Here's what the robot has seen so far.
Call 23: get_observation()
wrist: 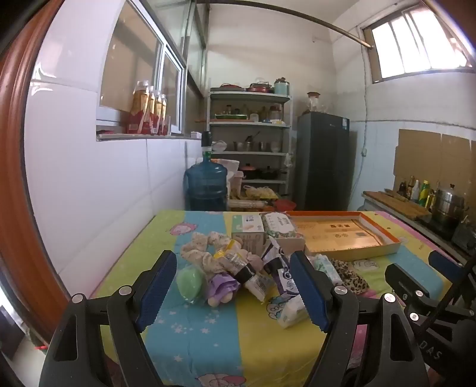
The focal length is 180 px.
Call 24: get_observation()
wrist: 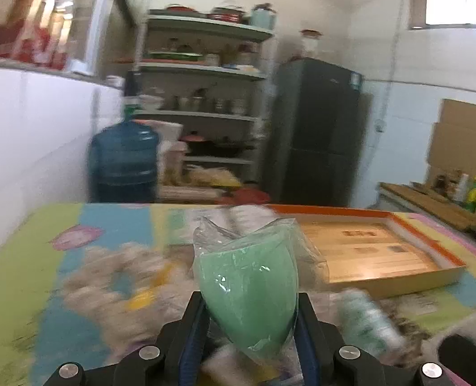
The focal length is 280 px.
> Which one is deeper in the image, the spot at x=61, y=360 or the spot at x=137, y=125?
spot at x=137, y=125
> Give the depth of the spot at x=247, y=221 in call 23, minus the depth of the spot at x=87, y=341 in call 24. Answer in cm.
21.1
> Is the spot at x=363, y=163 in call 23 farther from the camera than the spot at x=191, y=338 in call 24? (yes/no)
yes
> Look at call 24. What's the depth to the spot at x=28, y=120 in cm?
39.2
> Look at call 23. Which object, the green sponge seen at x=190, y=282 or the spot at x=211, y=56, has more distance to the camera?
spot at x=211, y=56
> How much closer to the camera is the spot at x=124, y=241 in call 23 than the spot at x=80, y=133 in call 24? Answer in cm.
35.4
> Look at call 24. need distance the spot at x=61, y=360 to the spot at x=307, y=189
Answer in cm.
218.2
